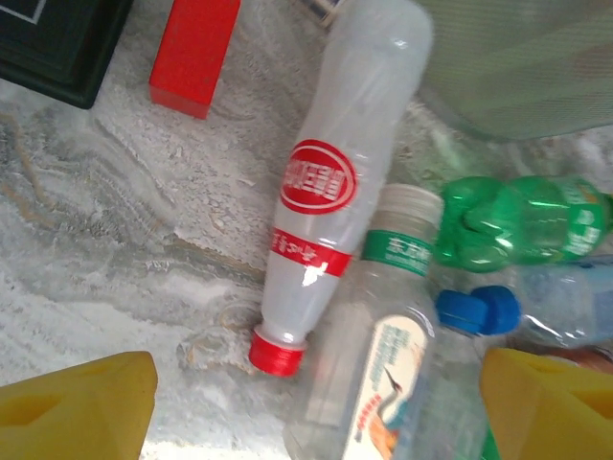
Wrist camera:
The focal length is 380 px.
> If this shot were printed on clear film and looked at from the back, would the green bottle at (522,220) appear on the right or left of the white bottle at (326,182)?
left
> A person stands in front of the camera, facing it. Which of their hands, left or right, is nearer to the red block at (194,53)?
right
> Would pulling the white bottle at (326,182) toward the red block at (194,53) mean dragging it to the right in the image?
no
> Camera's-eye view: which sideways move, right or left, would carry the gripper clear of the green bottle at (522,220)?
left
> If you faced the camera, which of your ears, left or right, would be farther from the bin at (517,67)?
right
